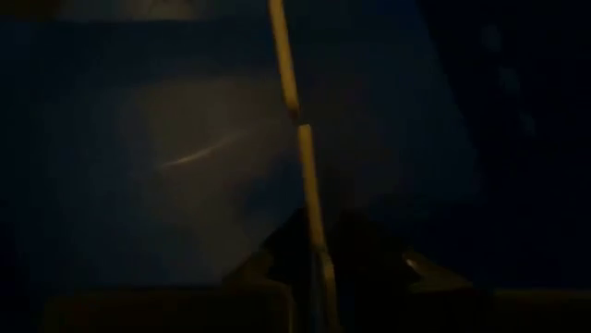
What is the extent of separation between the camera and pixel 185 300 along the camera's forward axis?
0.110 feet

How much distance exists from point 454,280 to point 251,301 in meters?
0.044

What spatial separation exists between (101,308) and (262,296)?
0.019 m

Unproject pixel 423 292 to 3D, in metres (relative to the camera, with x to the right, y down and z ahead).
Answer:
(0.023, 0.023, 0.054)

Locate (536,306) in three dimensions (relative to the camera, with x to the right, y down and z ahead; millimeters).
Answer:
(28, 17, 34)

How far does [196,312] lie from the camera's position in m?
0.034

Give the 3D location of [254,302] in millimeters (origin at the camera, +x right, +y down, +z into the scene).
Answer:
(-5, 16, 34)

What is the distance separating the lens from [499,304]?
1.40 inches

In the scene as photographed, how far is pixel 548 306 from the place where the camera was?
3.4 centimetres

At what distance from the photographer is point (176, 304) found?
0.110ft

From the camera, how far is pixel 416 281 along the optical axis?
5.8 centimetres

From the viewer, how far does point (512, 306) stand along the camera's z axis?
35 millimetres

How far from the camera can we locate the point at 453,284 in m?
0.056

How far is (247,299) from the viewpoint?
0.034 meters
